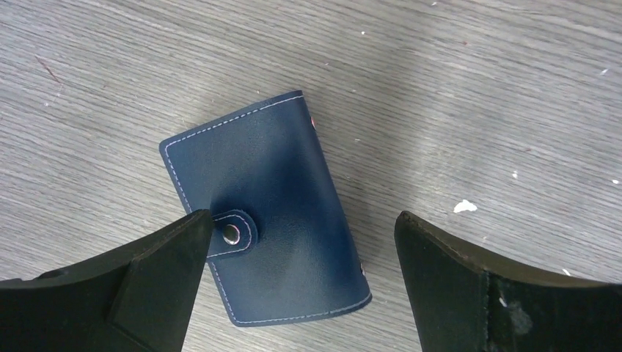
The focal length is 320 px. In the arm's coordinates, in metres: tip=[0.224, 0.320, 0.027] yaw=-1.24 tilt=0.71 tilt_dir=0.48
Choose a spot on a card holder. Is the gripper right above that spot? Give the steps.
Card holder: at (247, 166)
Where the gripper would land: (300, 218)
Offset right in the picture ≈ -0.022 m
Offset up in the picture ≈ 0.025 m
Picture right, in the arm's axes = (cos(yaw), sin(yaw)) = (cos(-1.24), sin(-1.24)) = (0.325, -0.946)
Picture up, in the arm's axes = (-sin(yaw), cos(yaw)) = (0.946, 0.325)
Move = offset right * picture right + offset up * picture up = -0.022 * (0.325, -0.946) + 0.025 * (0.946, 0.325) = (0.017, 0.029) m
Goal = tip + move = (0.224, 0.320) + (0.017, 0.029) = (0.241, 0.349) m
Length of the move = sqrt(0.017^2 + 0.029^2) = 0.034 m
Lined up (within 0.02 m)? 0.034 >= 0.02, so no
